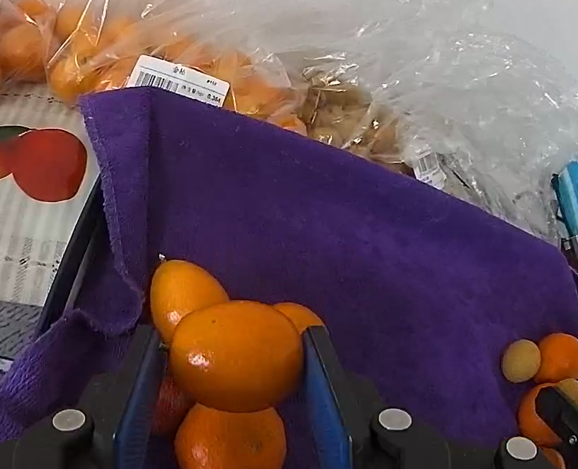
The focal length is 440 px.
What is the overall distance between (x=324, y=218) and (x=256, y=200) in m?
0.042

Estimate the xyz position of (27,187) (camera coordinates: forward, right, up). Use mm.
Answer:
(190, -131, 24)

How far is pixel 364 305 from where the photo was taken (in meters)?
0.228

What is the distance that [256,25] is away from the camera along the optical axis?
0.258 meters

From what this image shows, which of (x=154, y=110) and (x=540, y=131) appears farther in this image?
(x=540, y=131)

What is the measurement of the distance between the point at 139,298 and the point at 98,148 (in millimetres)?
69

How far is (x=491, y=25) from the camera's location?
0.299 metres

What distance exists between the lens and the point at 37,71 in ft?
0.736

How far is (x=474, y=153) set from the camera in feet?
0.994

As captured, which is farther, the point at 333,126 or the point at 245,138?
the point at 333,126

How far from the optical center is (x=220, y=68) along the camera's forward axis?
0.785ft

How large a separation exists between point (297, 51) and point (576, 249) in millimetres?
328

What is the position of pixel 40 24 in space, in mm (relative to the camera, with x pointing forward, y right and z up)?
(216, -151, 133)

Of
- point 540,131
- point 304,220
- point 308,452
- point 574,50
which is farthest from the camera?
point 574,50

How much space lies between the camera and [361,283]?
0.237 metres

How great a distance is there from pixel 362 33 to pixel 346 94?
0.050 metres

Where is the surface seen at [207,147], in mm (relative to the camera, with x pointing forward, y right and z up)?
(219, -42, 45)

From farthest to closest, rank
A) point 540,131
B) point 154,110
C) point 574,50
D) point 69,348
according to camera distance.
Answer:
point 574,50
point 540,131
point 154,110
point 69,348

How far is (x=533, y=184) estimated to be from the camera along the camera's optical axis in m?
0.381

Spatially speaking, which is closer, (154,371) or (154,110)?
(154,371)

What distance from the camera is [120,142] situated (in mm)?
180

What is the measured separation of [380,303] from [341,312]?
2.8 cm

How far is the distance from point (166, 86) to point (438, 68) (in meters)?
0.201
